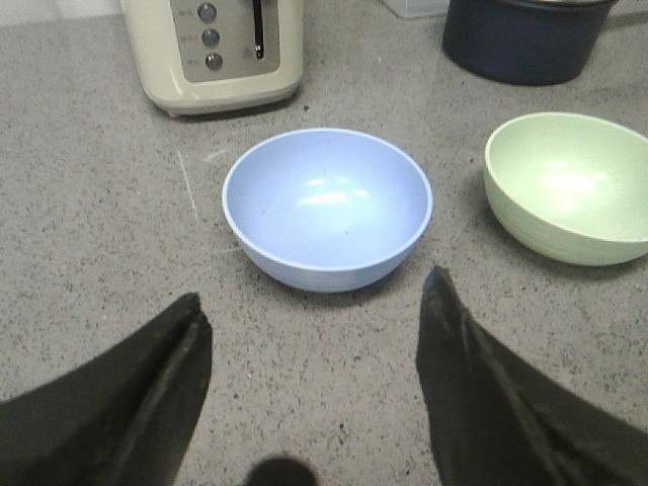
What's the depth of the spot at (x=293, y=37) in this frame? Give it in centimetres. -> 43.0
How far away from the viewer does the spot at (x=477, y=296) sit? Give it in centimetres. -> 32.9
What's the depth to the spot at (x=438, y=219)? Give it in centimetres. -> 37.9
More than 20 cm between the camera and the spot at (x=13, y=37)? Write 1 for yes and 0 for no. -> 1
